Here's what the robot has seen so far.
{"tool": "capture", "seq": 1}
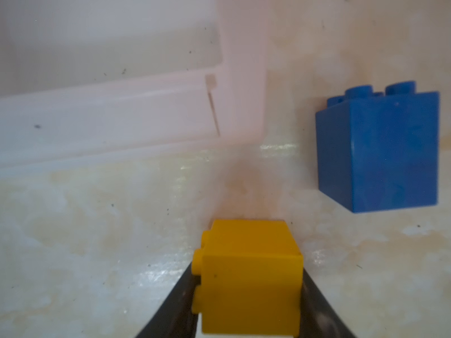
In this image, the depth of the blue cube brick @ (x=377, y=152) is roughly 6.2 cm.
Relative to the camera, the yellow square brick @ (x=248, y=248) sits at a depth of 7.6 cm.
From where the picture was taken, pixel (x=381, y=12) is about 8.2 cm away.
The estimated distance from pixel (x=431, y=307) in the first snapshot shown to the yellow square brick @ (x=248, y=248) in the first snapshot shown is 12.0 cm.
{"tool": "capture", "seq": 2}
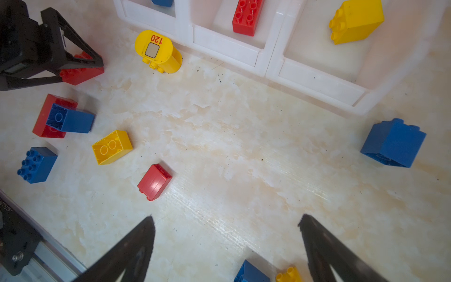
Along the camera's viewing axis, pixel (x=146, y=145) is 25.3 cm out.
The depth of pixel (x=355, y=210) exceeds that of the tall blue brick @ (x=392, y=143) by 2.8 cm.
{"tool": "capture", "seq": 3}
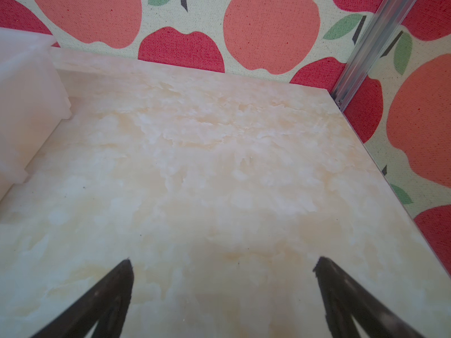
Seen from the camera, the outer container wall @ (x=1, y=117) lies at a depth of 15.0 cm.
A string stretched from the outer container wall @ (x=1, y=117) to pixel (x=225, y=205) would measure 20.2 cm.
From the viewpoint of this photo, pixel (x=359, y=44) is 37.4 cm away.
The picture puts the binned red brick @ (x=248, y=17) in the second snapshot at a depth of 21.4 cm.
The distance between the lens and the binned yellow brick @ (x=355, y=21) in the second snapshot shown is 18.2 cm.
